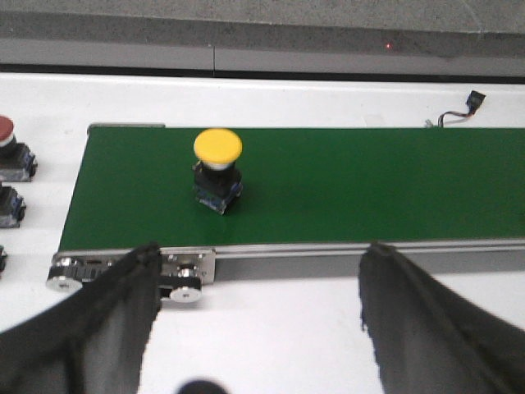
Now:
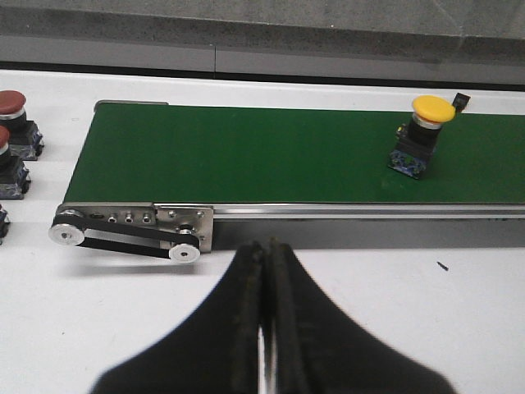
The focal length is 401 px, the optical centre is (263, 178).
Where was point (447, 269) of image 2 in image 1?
hidden
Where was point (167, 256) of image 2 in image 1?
[169, 297]
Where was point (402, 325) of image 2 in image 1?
hidden
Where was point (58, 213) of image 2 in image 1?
[54, 262]
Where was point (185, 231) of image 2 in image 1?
[187, 270]
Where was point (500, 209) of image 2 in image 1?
[514, 243]
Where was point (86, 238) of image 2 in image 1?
[84, 283]
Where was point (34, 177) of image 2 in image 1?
[30, 202]
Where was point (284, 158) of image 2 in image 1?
[288, 188]
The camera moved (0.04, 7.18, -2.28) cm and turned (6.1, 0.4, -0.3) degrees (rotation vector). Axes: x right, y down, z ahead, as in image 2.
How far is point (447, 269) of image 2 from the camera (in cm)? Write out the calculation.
In image 1: hidden, so can't triangulate
Estimated depth ≈ 41.9 cm
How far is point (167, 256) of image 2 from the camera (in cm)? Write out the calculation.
In image 1: (169, 297)
Lens distortion: small
Corrected for the turn = (169, 297) rotated by (-6.1, -0.4, 0.3) degrees = (162, 345)
Disparity in y = 345 - 256 = 89 px
Pixels from centre = 345 - 178 = 167 px
Depth = (focal length × move down - pixels from centre × move ahead) / disparity = (401 × 7.18 - 167 × (-2.28)) / 89 = (2879.18 - (-380.76)) / 89 = 3259.94 / 89 = 36.6 cm
